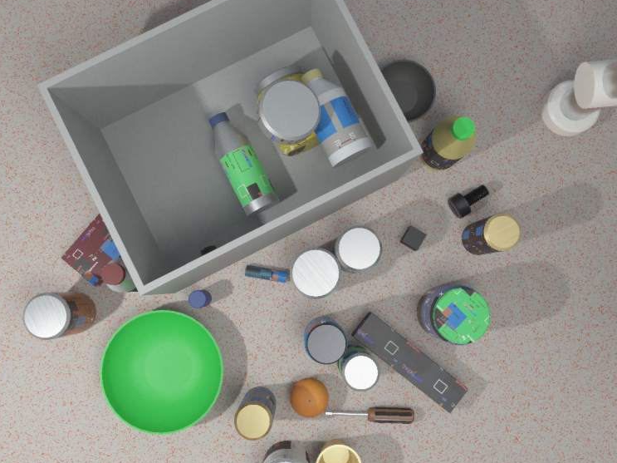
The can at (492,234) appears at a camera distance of 0.893 meters.
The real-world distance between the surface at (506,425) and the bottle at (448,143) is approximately 0.456 meters.
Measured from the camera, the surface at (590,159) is 1.040 meters away.
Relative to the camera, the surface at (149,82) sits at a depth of 0.952 meters.
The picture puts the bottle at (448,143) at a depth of 0.903 meters.
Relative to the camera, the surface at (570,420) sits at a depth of 1.005 meters.
